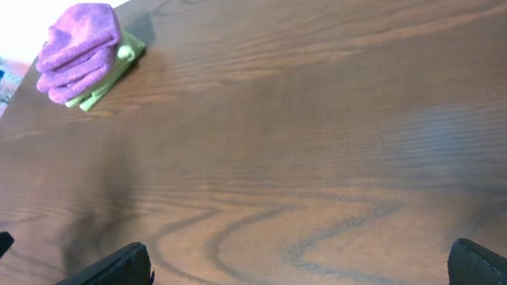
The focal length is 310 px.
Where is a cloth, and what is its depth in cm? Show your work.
Pixel: (130, 48)
Endpoints: (80, 107), (135, 37)
Size in the image = √((135 - 80)² + (107 - 37)²) = 89 px
True size ≈ 16.5 cm
Distance = focal length · true size / size in the image = 310 · 16.5 / 89 = 57.5 cm
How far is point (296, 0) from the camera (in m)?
0.44
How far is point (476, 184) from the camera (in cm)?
24.0
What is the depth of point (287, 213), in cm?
30.4
